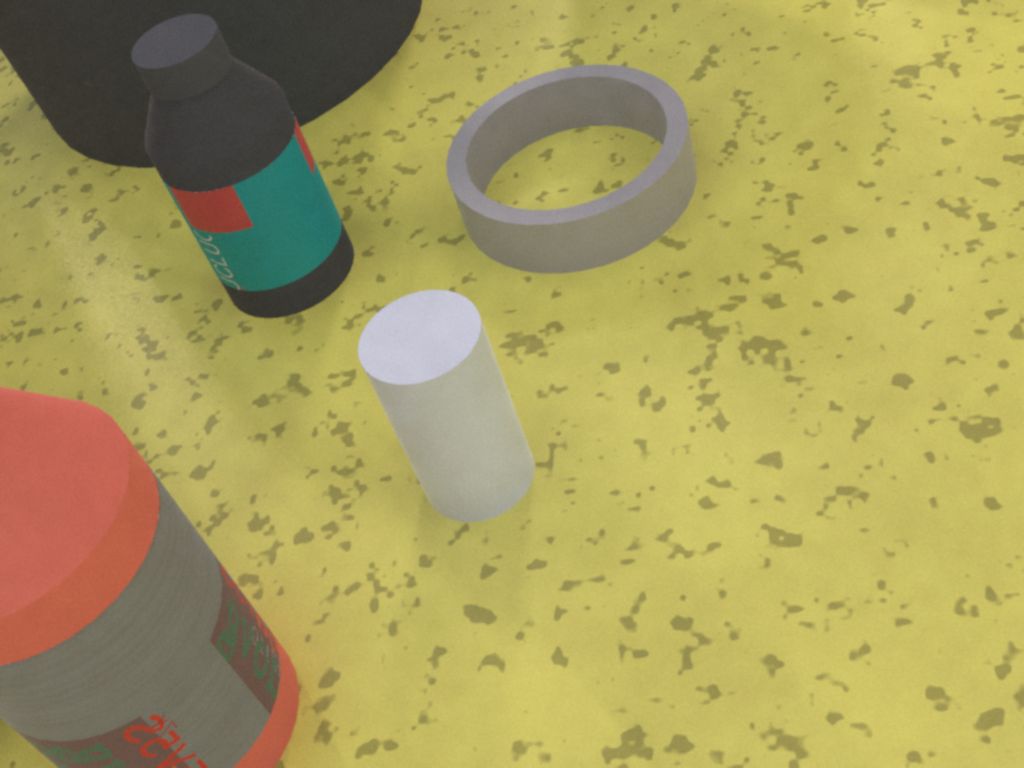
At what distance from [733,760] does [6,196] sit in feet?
1.400

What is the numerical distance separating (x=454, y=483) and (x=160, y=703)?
10.9cm

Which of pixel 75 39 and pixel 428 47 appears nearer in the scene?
pixel 75 39

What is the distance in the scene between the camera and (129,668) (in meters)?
0.304

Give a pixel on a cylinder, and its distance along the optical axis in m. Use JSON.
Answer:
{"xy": [448, 404], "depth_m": 0.359}

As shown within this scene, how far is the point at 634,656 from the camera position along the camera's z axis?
1.167 feet

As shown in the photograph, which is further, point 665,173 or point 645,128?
point 645,128

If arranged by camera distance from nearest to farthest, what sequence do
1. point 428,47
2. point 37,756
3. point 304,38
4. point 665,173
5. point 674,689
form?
point 674,689 < point 37,756 < point 665,173 < point 304,38 < point 428,47

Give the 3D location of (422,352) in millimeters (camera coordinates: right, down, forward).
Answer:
(-25, -9, 359)

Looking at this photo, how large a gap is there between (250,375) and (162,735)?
0.172 m

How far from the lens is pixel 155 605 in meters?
0.303

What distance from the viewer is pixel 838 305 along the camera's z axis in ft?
1.384

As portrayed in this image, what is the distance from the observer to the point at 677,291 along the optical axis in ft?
1.456

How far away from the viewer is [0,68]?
66.8 cm

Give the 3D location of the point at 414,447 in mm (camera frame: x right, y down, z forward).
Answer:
(-29, 19, 377)

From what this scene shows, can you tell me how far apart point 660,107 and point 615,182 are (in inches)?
1.29

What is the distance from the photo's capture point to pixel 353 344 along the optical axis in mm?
466

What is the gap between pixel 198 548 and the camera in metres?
0.326
